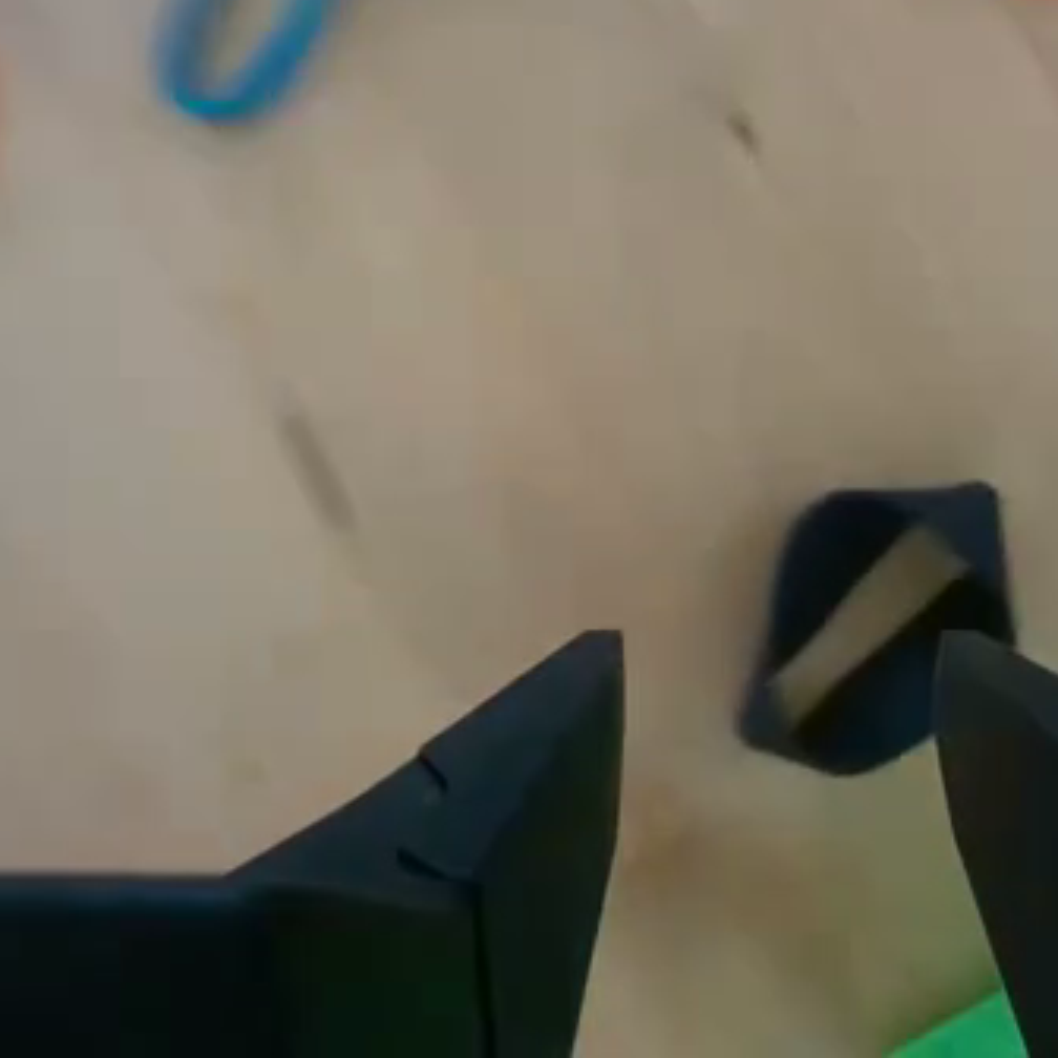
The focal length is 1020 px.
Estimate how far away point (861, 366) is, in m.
0.171
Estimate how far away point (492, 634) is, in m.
0.170
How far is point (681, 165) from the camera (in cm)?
16.6
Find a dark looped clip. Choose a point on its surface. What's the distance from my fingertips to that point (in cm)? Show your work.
Where the fingertips would meet: at (777, 679), depth ≈ 11.0 cm
Dark looped clip: at (867, 722), depth ≈ 16.3 cm
Forward = object depth - fingertip depth = 16.3 - 11.0 = 5.3 cm
Right of the fingertips ≈ 1.9 cm
Down from the fingertips ≈ 1.6 cm
Straight-line distance = √(forward² + right² + down²) = √(5.3² + 1.9² + 1.6²) = 5.9 cm
